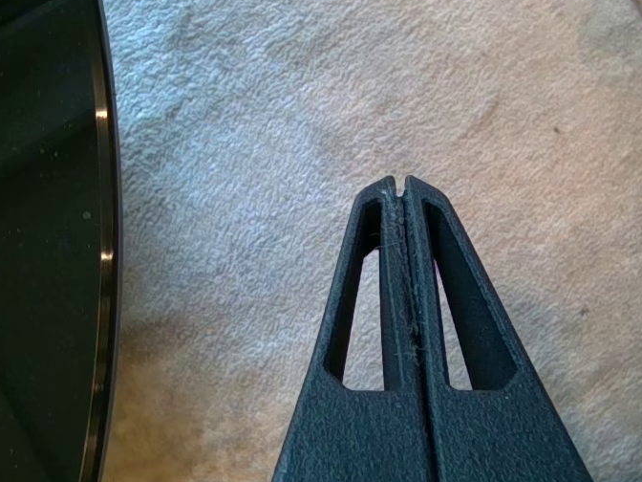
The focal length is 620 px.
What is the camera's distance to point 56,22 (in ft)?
0.687

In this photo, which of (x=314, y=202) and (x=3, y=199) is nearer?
(x=3, y=199)

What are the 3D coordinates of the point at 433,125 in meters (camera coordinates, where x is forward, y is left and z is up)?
(0.647, -0.117, 0.119)

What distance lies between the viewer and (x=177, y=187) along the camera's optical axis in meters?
0.650

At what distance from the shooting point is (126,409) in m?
0.643

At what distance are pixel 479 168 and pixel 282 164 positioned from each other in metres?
0.205

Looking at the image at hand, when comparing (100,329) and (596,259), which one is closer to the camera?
(100,329)

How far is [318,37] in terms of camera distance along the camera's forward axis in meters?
0.652

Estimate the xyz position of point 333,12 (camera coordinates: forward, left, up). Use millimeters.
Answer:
(653, -13, 239)

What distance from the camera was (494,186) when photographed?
643 mm

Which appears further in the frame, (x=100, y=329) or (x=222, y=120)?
(x=222, y=120)

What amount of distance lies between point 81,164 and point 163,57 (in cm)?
48.6

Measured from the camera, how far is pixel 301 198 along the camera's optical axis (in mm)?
647

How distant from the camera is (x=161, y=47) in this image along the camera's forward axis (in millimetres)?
657

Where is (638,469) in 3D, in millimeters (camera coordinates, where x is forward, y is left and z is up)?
(629, -327, -236)

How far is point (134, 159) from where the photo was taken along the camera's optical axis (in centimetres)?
63.9

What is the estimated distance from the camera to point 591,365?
0.634 metres

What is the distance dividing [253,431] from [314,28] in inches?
16.62

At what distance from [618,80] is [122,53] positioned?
522 mm

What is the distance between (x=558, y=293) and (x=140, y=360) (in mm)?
435

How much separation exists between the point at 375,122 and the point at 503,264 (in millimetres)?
198
